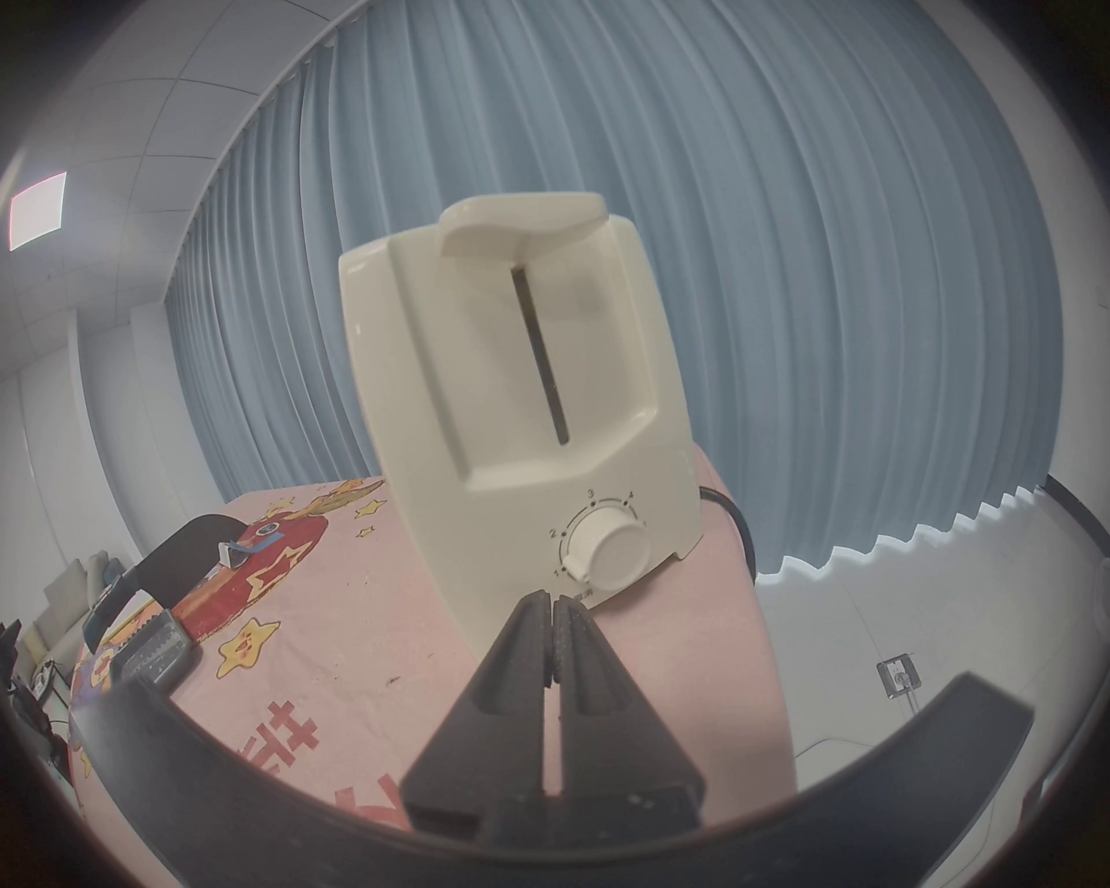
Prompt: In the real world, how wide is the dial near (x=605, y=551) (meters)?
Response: Roughly 0.031 meters

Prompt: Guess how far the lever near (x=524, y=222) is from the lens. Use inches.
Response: Roughly 3.0 inches

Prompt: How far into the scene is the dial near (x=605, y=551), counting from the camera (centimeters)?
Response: Roughly 10.1 centimeters

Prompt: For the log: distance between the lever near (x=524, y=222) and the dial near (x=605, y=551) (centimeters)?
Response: Roughly 10.9 centimeters

